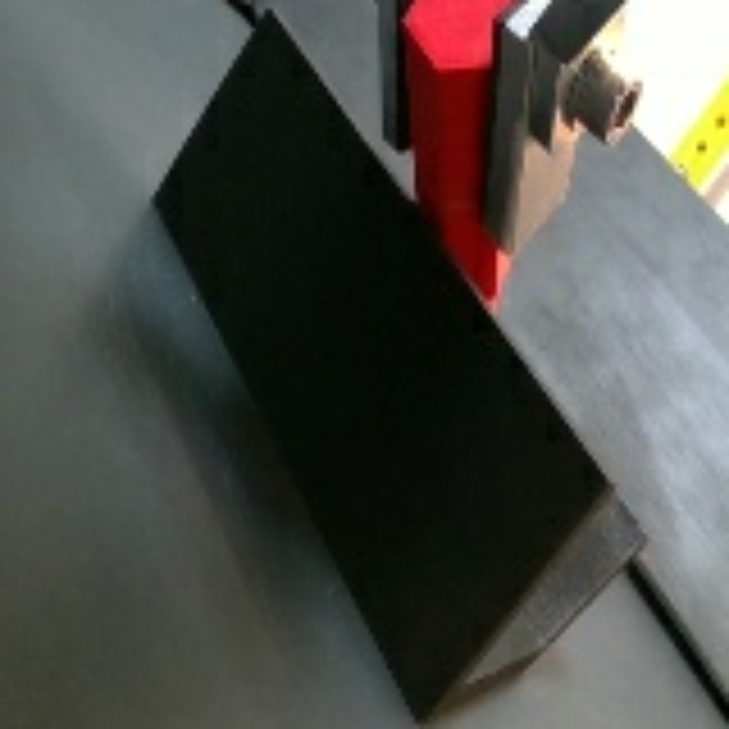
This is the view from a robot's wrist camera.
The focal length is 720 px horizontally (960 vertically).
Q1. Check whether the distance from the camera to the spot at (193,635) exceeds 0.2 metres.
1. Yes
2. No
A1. 2

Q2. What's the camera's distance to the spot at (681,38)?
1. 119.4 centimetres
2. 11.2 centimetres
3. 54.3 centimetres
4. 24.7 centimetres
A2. 3

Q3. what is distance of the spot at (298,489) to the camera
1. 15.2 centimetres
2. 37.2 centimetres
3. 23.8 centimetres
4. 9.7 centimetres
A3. 1

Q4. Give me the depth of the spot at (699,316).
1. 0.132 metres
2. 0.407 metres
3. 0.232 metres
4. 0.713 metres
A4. 2

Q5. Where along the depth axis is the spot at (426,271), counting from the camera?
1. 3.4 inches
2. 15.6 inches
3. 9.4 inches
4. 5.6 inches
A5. 4

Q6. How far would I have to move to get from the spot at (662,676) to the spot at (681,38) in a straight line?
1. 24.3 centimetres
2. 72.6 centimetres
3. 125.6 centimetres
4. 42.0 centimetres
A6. 4

